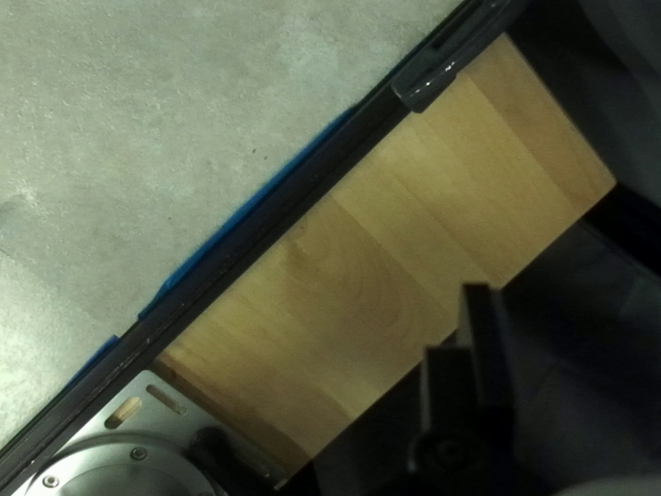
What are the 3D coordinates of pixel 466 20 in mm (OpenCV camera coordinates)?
(76, -126, 440)

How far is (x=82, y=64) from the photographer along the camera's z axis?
0.426 metres

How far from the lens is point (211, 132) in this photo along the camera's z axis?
44.9 cm

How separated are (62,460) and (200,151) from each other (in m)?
0.219

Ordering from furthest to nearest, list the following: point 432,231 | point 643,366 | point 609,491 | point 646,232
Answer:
point 646,232 > point 643,366 > point 432,231 > point 609,491

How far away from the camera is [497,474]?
0.100 meters

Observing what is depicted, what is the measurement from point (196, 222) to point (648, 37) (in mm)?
315

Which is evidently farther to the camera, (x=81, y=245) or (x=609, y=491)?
(x=81, y=245)

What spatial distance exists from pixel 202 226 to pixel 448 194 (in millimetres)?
151

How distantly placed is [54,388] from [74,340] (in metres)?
0.035

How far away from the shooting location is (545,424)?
2.269 feet

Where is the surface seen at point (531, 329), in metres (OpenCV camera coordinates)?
(0.204, 0.082, 0.782)

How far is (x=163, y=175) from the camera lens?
17.84 inches

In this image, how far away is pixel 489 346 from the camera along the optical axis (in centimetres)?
12.3

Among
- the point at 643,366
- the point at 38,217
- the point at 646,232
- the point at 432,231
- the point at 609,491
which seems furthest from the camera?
the point at 646,232

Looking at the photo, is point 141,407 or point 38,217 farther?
point 141,407

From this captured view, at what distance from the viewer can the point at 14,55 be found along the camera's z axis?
16.54 inches

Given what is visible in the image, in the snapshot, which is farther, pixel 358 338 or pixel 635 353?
pixel 635 353

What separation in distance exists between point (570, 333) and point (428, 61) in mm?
394

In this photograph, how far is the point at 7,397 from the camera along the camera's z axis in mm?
486

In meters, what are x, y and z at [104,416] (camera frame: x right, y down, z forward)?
(-0.141, 0.106, 0.498)

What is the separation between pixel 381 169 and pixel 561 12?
23.8 centimetres

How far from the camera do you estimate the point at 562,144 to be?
48.7 cm
